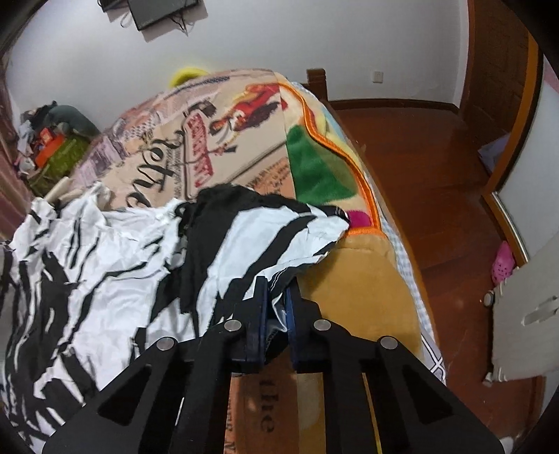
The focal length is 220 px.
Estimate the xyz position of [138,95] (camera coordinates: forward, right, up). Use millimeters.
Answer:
(1046, -931, 941)

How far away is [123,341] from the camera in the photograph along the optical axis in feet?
0.461

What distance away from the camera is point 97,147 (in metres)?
0.524

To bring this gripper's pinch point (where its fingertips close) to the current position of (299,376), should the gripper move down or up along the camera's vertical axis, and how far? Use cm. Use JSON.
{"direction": "down", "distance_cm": 5.0}

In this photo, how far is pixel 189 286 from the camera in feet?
0.478

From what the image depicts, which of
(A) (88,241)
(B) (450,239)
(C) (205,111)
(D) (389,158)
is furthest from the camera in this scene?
(D) (389,158)

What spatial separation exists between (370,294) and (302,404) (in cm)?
8.8

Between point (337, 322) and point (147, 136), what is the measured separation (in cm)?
61.0

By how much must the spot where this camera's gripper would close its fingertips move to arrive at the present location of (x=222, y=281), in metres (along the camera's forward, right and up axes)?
(0.013, -0.036, 0.003)

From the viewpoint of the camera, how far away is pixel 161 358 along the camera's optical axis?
0.185ft

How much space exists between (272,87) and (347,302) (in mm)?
424

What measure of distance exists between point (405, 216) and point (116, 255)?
3.364 ft

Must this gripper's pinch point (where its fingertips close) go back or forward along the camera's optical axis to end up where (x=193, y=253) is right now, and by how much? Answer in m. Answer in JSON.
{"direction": "forward", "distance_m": 0.033}

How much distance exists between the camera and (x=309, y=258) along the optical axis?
13.2cm

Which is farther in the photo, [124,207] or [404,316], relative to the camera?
[124,207]

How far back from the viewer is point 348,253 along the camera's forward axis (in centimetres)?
15.6

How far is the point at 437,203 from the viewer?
0.835 metres

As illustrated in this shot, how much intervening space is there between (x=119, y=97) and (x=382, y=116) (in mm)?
1891

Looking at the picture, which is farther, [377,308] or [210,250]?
[210,250]

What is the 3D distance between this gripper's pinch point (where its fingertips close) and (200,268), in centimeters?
6.2

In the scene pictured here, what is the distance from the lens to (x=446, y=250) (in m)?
0.718

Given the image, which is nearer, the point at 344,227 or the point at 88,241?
the point at 344,227

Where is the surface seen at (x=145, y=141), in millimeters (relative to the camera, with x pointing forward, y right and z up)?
(481, -350, 248)

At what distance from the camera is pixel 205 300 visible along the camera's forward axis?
0.139m

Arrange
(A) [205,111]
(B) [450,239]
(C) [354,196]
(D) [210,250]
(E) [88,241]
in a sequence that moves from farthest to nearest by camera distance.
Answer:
(B) [450,239], (A) [205,111], (E) [88,241], (C) [354,196], (D) [210,250]

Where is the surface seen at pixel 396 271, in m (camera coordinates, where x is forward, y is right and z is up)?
(0.154, 0.100, -0.032)
